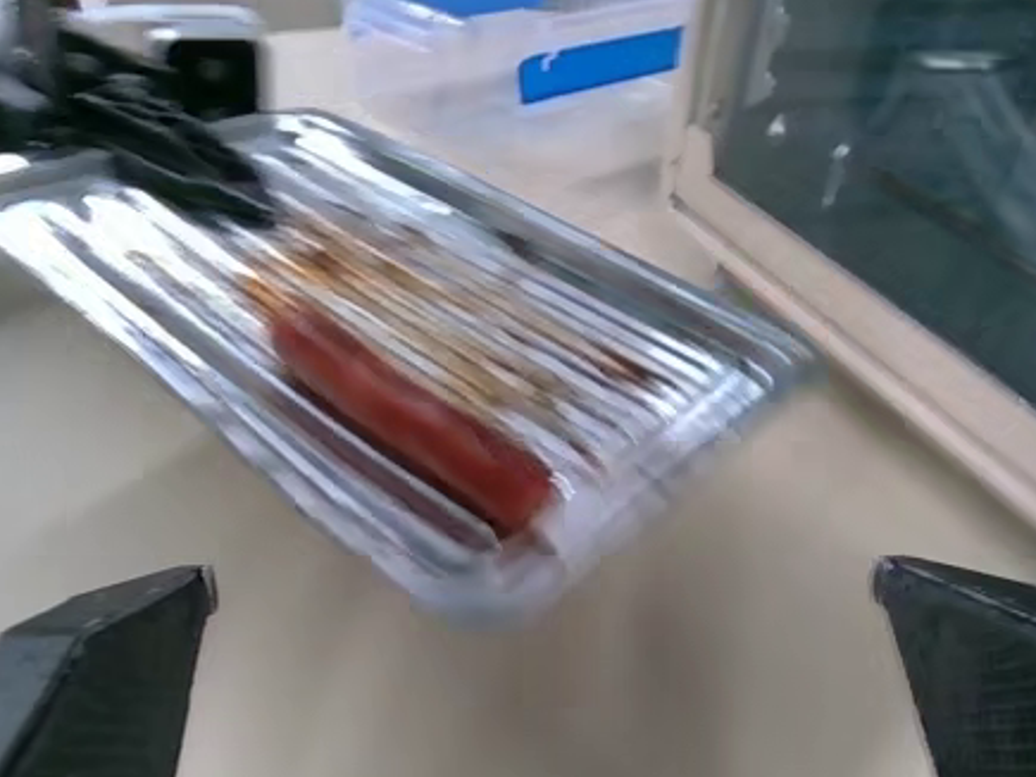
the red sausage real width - 0.6 inches.
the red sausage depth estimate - 7.4 inches.
